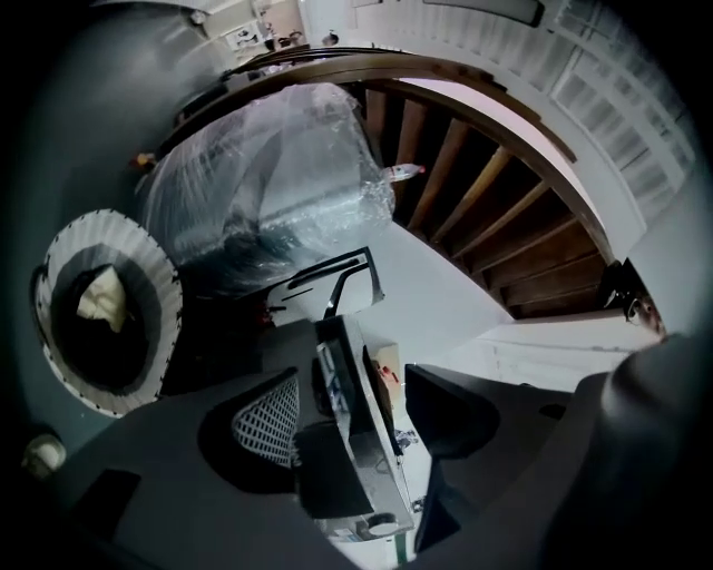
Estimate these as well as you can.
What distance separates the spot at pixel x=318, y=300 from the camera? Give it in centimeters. Roughly 111.9 cm from the viewpoint.
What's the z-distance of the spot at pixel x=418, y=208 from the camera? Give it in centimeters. The depth is 134.1 cm.
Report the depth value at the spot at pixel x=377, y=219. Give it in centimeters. Looks like 52.1 cm.
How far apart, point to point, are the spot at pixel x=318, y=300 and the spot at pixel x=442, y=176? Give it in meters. It comes to 1.233 m.
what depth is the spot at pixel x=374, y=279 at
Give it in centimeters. It's roughly 116.1 cm from the lens.
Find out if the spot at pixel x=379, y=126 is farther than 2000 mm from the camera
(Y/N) N
